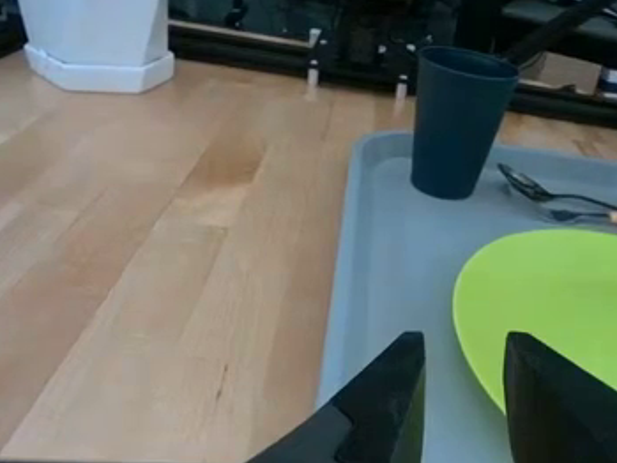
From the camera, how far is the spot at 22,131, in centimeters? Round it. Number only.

51

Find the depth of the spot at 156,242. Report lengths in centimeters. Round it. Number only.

39

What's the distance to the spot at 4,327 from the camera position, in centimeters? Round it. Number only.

31

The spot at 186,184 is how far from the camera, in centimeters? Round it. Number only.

46

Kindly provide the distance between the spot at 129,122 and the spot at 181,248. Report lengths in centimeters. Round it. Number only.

21

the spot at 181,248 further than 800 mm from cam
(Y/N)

N

